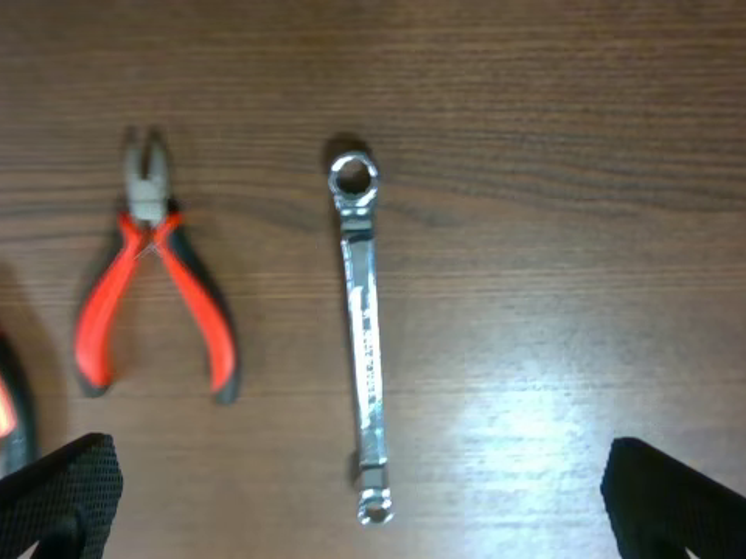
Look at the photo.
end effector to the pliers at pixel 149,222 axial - 113 mm
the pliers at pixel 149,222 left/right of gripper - Left
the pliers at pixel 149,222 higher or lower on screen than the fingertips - Higher
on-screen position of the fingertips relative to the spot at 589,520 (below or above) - Above
